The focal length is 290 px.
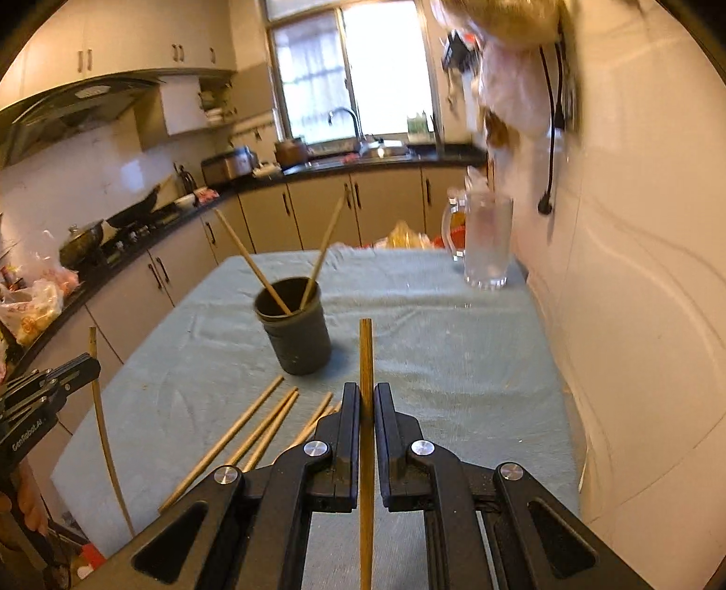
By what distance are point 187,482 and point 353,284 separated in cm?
41.0

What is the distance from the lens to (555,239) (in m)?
0.54

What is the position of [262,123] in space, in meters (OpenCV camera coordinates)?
(-0.742, -1.299, 1.795)

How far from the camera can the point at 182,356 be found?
40.5cm

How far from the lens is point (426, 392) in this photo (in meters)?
0.31

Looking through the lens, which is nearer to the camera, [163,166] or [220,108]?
[163,166]

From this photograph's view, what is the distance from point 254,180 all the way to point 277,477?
1813 mm

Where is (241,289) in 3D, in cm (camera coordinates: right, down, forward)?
(-25.2, -1.5, 56.3)

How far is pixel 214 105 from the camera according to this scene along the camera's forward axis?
1645mm

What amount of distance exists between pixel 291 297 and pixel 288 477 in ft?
1.01

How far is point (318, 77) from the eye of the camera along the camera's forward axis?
167.5 centimetres

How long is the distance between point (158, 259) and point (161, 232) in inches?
4.87

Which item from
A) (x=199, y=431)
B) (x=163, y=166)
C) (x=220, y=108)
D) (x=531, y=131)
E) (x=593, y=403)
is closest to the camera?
(x=199, y=431)

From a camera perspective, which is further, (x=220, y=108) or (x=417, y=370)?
(x=220, y=108)

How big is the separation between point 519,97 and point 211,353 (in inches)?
31.10

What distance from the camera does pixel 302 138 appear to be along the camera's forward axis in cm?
171.7

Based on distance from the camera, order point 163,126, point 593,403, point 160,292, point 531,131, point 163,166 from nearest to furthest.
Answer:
point 593,403 → point 531,131 → point 160,292 → point 163,126 → point 163,166

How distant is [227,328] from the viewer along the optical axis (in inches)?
17.92

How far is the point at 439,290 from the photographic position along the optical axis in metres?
0.47

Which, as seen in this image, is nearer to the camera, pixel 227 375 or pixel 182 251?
pixel 227 375

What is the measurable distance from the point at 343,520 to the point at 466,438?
0.471 ft

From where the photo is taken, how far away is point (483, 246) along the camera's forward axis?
0.44m

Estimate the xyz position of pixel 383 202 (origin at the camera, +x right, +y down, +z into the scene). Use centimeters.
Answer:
(10.7, -48.7, 146.3)
